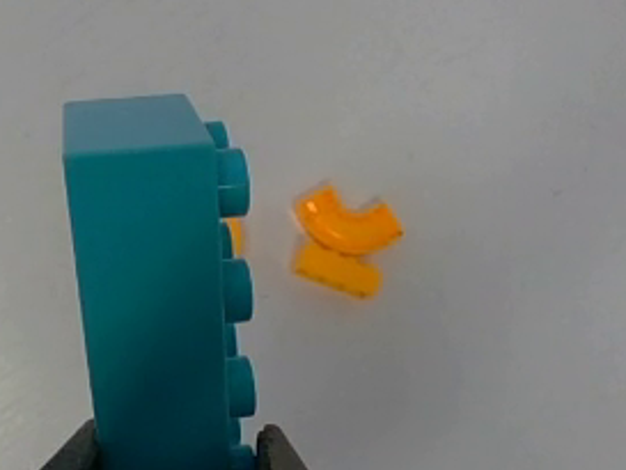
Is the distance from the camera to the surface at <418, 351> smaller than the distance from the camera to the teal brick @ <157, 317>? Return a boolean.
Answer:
False
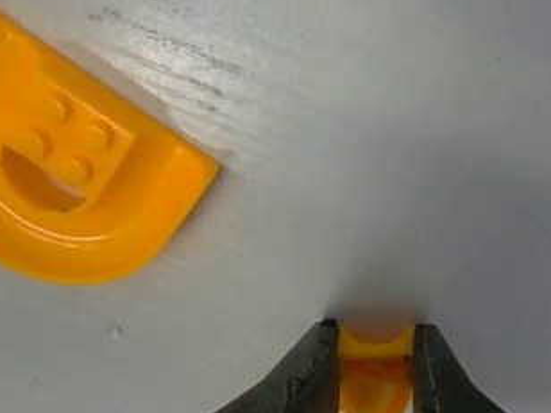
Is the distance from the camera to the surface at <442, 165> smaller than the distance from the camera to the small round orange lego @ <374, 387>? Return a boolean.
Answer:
True
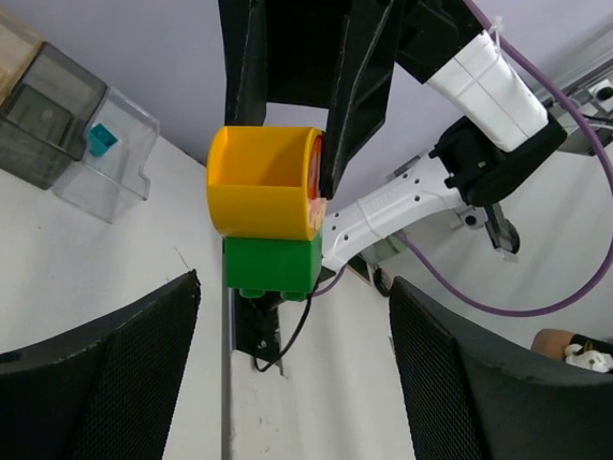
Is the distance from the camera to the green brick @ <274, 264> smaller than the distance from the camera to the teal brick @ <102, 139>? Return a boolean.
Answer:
True
